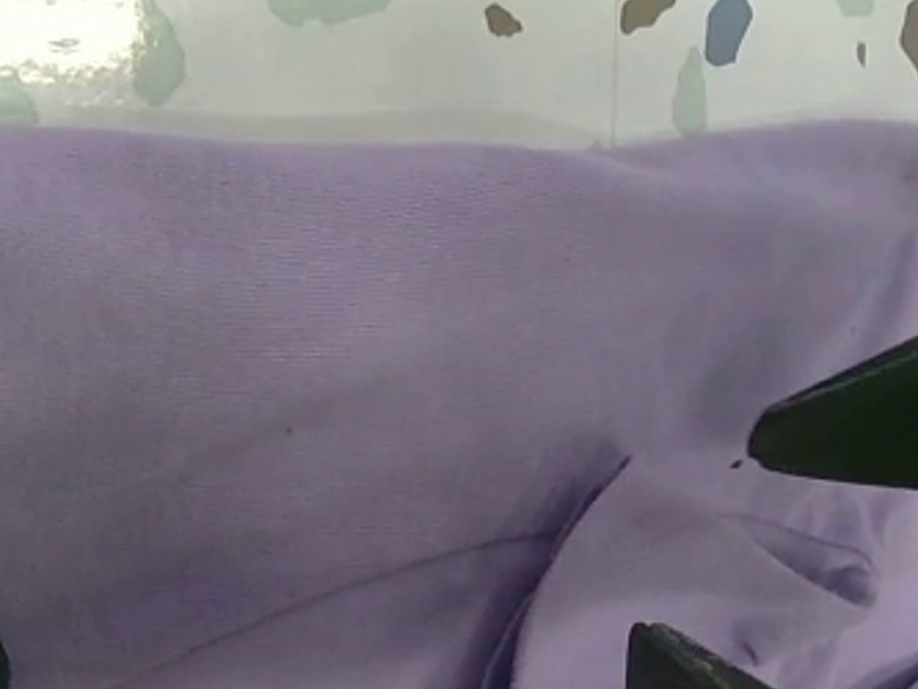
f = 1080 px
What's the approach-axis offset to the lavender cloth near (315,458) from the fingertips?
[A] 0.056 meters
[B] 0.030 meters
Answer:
B
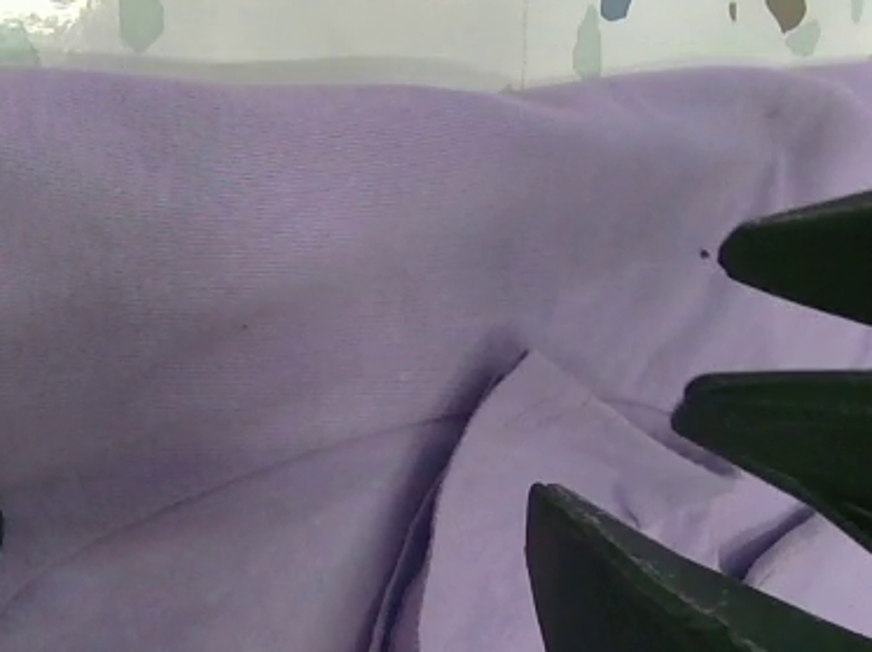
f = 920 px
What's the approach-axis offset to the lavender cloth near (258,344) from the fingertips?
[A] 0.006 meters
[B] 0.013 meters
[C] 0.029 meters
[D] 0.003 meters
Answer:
C
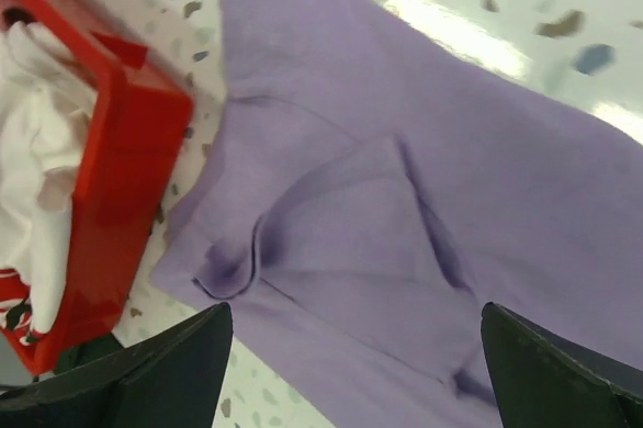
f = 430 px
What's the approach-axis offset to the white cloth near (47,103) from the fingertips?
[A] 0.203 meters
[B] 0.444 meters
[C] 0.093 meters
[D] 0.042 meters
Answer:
A
